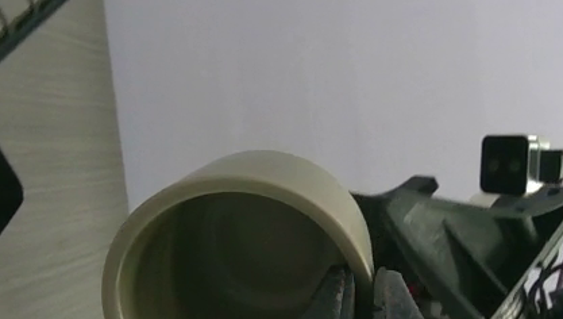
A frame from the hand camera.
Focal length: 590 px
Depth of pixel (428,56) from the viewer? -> 781 mm
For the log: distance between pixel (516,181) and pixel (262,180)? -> 284 mm
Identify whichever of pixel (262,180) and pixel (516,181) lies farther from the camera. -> Pixel (516,181)
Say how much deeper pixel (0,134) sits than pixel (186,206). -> 451 mm
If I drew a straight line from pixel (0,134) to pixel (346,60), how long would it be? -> 422 mm
